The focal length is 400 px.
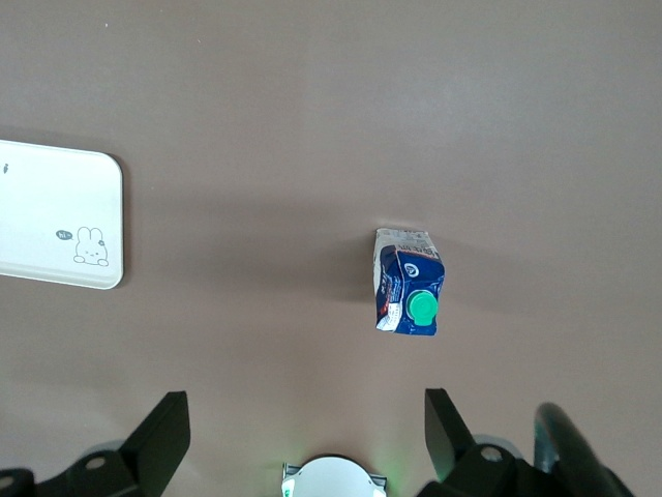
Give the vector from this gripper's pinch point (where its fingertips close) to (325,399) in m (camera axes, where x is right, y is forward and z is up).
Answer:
(-0.003, 0.520, -0.195)

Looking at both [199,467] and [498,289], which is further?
[199,467]

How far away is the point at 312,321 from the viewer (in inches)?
25.55

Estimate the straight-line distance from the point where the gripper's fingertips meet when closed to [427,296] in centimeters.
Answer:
27.7

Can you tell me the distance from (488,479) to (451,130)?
530 millimetres

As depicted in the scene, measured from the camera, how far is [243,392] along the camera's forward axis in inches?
27.33

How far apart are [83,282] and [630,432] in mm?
934

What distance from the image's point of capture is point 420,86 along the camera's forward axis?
548 millimetres

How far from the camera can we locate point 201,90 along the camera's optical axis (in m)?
0.574

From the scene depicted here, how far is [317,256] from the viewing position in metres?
0.621

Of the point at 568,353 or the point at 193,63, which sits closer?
the point at 193,63

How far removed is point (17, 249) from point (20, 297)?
0.295 feet

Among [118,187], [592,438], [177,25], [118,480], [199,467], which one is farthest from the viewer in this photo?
[199,467]

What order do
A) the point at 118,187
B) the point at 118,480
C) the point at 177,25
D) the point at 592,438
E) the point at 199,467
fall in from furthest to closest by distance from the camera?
the point at 199,467 > the point at 592,438 > the point at 118,187 > the point at 177,25 > the point at 118,480

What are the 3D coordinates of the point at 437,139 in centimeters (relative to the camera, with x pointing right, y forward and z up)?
(14.6, 56.3, 15.6)

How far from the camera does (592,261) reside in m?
0.587

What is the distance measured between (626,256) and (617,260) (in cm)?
1.4

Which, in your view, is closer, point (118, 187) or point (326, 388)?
point (118, 187)

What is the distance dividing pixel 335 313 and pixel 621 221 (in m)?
0.440

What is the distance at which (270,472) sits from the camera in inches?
28.86

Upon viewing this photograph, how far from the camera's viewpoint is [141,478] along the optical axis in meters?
0.112

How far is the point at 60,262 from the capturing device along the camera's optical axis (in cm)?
65.6

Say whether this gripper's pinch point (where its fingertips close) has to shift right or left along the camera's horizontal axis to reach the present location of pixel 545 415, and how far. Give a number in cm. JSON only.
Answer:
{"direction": "right", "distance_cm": 7.7}

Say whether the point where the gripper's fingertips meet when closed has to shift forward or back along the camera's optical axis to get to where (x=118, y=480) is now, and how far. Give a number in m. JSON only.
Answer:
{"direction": "back", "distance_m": 0.068}

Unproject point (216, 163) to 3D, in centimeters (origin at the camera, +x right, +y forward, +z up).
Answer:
(-17.5, 59.8, 13.0)

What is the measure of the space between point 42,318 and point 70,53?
0.440 m

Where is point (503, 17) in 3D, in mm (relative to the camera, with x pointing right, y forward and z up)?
(222, 518, 304)
